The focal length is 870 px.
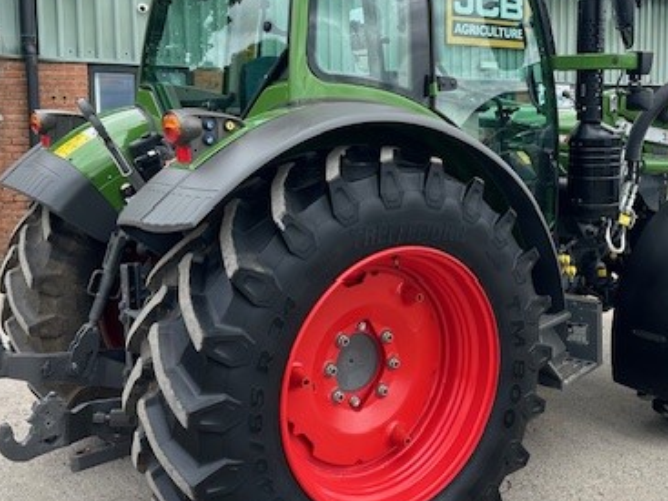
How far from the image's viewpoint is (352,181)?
2781mm

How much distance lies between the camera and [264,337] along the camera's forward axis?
259 centimetres

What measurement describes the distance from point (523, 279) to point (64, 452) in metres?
2.42

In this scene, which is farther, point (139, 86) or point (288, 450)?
point (139, 86)

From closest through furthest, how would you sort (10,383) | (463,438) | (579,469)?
(463,438)
(579,469)
(10,383)

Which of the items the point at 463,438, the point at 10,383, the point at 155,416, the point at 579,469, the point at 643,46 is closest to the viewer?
the point at 155,416

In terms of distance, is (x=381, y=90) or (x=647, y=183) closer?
(x=381, y=90)

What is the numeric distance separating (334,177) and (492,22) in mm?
1341

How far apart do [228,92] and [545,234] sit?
53.9 inches

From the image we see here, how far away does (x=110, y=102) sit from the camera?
921 centimetres

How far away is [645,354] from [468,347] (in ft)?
3.81

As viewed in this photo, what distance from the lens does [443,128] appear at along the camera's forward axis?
2937mm

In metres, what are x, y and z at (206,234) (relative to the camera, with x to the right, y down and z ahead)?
(-0.39, -0.05, 2.76)

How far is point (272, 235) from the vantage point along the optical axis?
8.72ft

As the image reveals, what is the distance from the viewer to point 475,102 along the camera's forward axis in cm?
361

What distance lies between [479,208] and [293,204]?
0.71 meters

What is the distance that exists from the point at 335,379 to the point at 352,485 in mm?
365

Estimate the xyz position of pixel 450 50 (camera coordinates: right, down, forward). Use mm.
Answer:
(471, -811, 3459)

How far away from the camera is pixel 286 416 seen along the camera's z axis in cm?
279

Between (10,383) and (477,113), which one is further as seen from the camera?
(10,383)

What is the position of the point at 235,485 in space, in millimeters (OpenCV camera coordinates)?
(-278, 675, 2587)

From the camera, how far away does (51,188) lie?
12.0 ft

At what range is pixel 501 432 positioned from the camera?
10.4 feet
